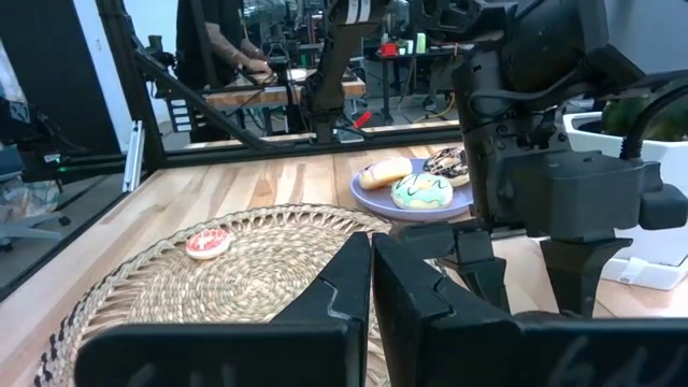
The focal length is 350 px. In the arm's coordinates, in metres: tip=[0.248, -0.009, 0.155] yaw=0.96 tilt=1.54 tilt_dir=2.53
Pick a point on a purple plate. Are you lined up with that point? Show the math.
Purple plate: pixel (376, 198)
Going straight down, the gripper lands: below the image
Offset right in the image: about 0.021 m
Offset up in the image: about 0.378 m
Image right, in the arm's axes = (cos(yaw), sin(yaw)) = (cos(0.96), sin(0.96)) = (0.574, 0.819)
Image up, in the arm's axes = (-sin(yaw), cos(yaw)) = (-0.819, 0.574)
Move = offset right * image right + offset up * image up = 0.021 * (0.574, 0.819) + 0.378 * (-0.819, 0.574) = (-0.298, 0.234) m
Goal = tip + move = (0.248, -0.009) + (-0.298, 0.234) = (-0.050, 0.225) m
Distance to move = sqrt((-0.298)^2 + 0.234^2) = 0.379 m
Lined up (within 0.02 m)? 0.379 >= 0.02, so no
